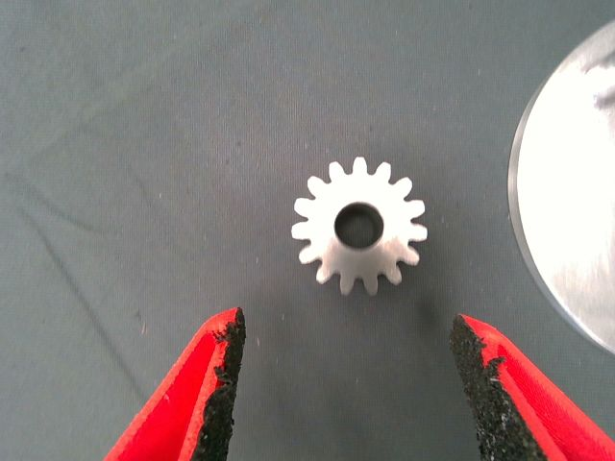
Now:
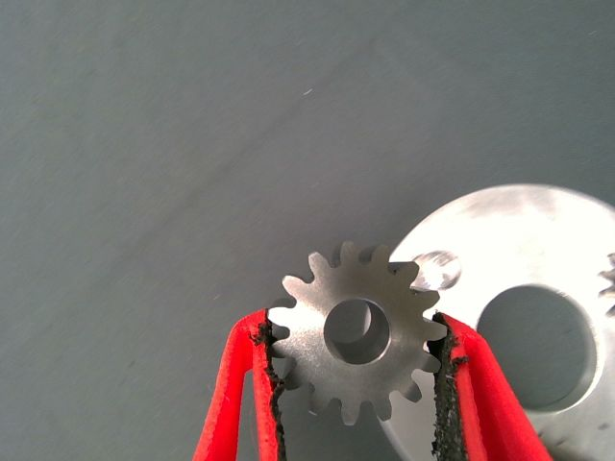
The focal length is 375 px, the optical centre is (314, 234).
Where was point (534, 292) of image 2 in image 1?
out of view
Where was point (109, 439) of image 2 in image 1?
[211, 225]
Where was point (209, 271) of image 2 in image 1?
[347, 58]
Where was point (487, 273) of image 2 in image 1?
out of view
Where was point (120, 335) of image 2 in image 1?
[235, 115]
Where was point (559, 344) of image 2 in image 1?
out of view
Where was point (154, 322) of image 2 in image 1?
[276, 106]
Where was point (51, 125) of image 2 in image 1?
out of view
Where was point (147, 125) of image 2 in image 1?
out of view
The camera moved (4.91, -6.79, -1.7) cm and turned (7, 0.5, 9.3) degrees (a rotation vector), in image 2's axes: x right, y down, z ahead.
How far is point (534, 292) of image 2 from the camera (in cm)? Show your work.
Match in image 1: out of view, so can't triangulate
Depth by eye ≈ 16.0 cm
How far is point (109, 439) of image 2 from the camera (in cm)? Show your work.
Match in image 1: (211, 225)
Lens distortion: small
Without the rotation = (211, 225) rotated by (-7, -0.5, -9.3) degrees = (210, 288)
Shift in y = 288 - 439 = -151 px
Pixels from centre = 288 - 234 = 54 px
Depth = (focal length × move down - pixels from centre × move ahead) / shift = (375 × (-6.79) - 54 × (-1.7)) / (-151) = (-2546.25 - (-91.8)) / (-151) = -2454.45 / (-151) = 16.3 cm
